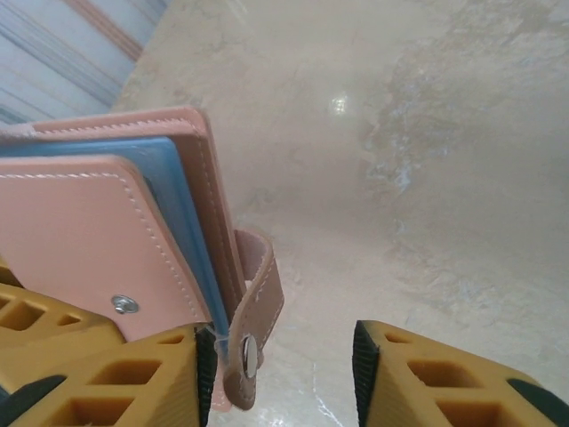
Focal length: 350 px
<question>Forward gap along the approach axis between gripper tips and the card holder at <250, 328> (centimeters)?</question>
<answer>about 1.7 cm</answer>
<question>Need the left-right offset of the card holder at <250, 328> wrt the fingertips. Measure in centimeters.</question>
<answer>1.2 cm left</answer>
